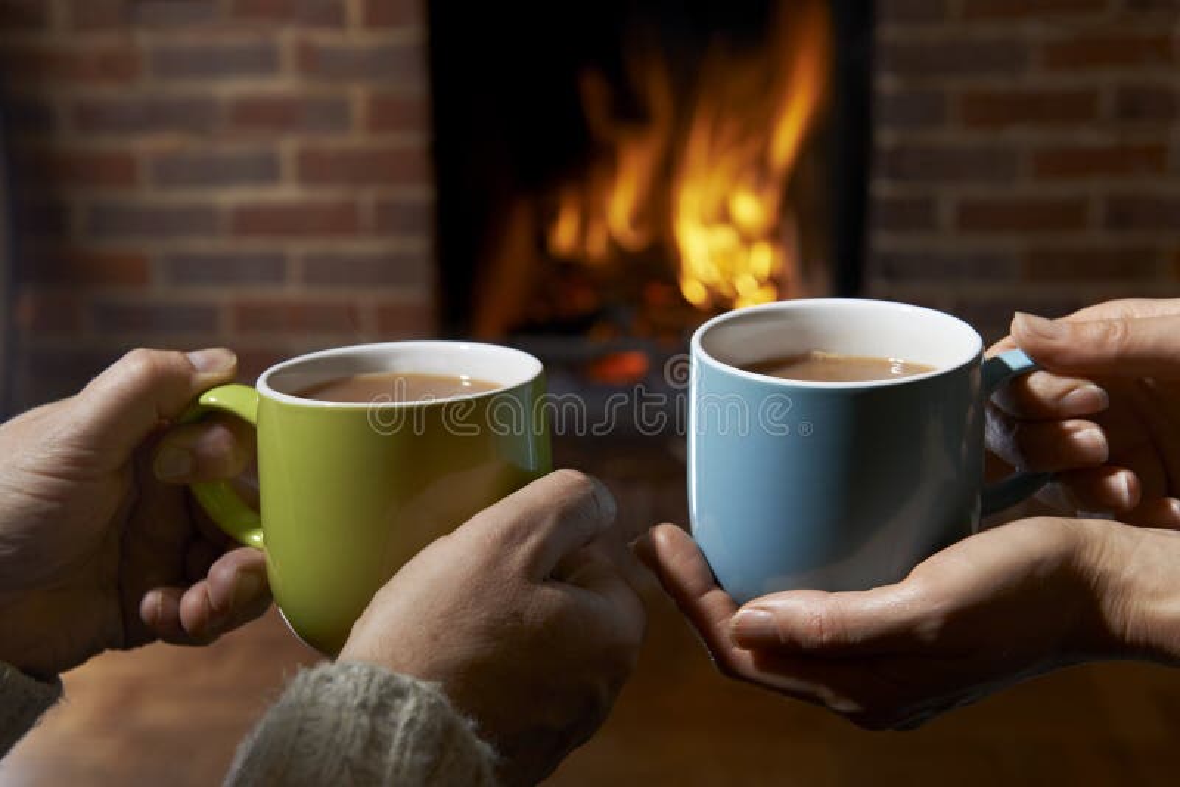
The surface at <12, 450> and the blue mug at <840, 445> differ in depth, and the closer of them is the blue mug at <840, 445>.
The green mug at <370, 469> sits 541 millimetres from the camera.
The z-distance from the camera to the surface at <797, 675> is 581 millimetres.
